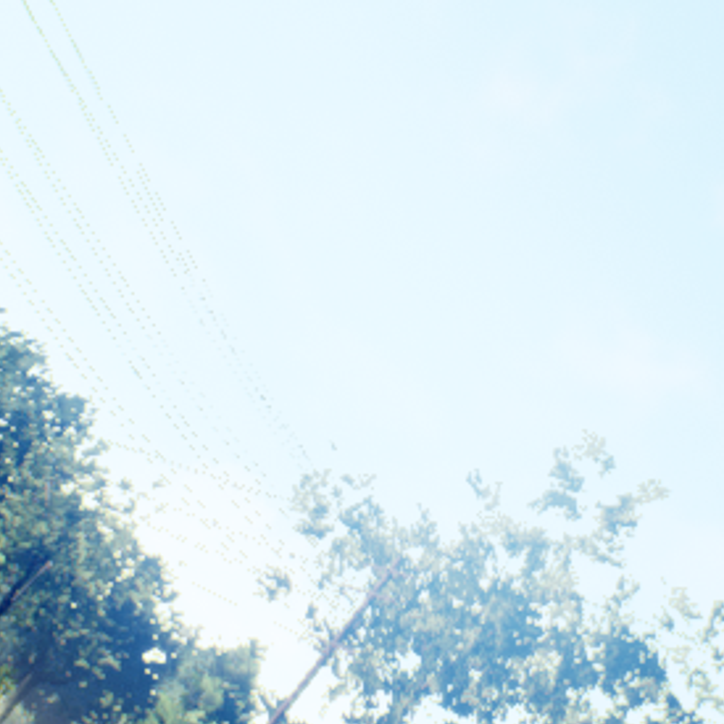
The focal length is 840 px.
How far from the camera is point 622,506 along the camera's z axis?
2797 centimetres

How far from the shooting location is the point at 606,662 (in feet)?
109

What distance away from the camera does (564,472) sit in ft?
91.9

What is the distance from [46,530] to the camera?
7521 cm
